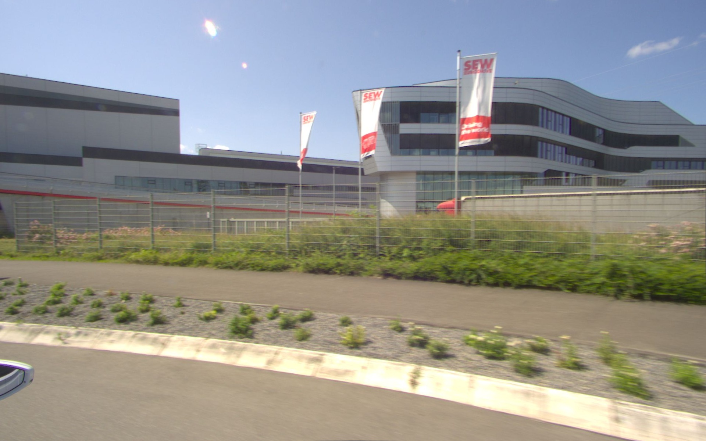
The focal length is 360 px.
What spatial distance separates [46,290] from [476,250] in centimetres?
882

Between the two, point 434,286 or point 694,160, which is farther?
point 694,160

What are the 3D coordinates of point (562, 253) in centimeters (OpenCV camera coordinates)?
(413, 50, 712)

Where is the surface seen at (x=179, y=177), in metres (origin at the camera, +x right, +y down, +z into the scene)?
(-32.28, -8.94, 67.11)

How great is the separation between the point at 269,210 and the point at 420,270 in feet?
148

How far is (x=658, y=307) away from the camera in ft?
17.6

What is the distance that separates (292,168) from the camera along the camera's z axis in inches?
3094

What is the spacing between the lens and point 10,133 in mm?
69153

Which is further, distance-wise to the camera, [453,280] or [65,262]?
[65,262]

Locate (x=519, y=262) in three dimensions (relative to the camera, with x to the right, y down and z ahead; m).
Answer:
(3.26, 0.68, 7.08)

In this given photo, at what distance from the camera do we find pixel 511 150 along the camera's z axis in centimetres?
4780

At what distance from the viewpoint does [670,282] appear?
5.56m

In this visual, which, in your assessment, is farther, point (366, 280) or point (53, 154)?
point (53, 154)

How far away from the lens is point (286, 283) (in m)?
7.47

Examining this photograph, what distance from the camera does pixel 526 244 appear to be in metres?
7.89

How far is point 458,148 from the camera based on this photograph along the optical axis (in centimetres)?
1743

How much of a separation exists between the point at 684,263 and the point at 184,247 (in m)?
12.0

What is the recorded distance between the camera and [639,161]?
218ft

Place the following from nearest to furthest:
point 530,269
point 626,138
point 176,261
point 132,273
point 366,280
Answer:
point 530,269 < point 366,280 < point 132,273 < point 176,261 < point 626,138

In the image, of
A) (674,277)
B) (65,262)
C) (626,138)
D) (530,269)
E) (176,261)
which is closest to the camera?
(674,277)

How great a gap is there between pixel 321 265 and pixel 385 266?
1.57m

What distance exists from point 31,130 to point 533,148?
90381 mm

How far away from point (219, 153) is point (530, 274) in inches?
3211
